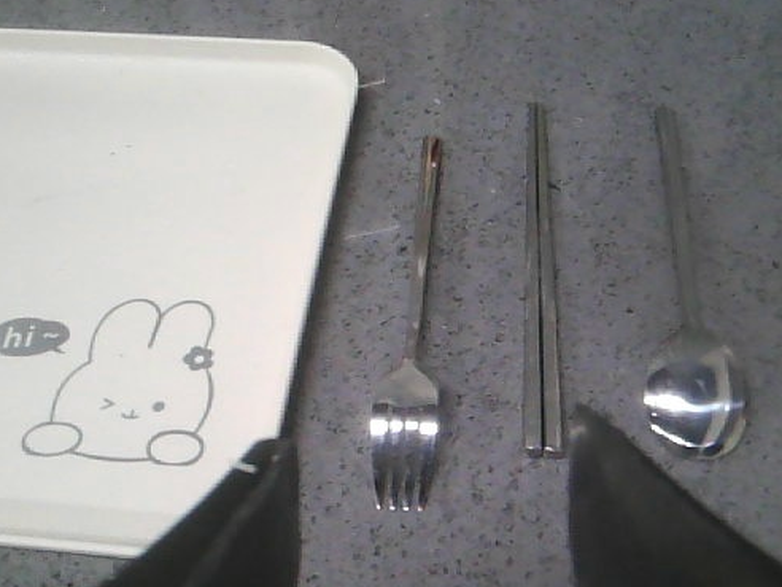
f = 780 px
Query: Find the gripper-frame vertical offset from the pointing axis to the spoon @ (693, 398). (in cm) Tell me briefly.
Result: Go 7.4 cm down.
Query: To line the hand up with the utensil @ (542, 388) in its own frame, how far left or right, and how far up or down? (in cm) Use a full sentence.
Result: The gripper should go 4.1 cm to the right and 7.3 cm down.
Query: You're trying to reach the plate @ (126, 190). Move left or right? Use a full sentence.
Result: The lateral correction needed for the plate @ (126, 190) is to the left.
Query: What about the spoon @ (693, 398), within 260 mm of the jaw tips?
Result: yes
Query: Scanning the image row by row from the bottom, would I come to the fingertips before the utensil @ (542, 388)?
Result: Yes.
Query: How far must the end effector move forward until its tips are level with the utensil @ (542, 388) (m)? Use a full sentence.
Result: The utensil @ (542, 388) lies ahead of the gripper tips, along the gripper axis, by 0.165 m.
